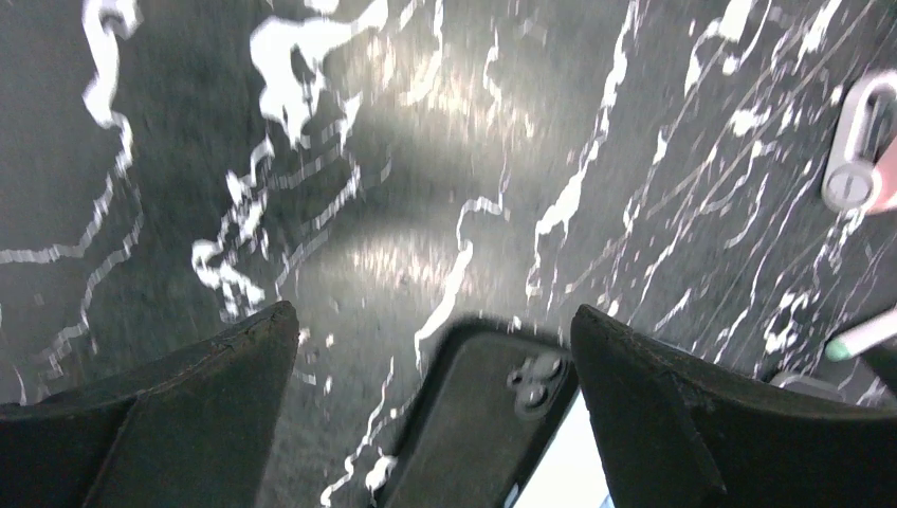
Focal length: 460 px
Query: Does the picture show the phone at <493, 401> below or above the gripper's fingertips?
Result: below
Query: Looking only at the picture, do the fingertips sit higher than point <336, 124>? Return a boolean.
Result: false
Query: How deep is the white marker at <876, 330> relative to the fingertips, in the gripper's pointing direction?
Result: 7.3 cm
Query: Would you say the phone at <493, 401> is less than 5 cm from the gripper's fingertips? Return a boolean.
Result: false
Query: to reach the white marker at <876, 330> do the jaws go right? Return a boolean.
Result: true
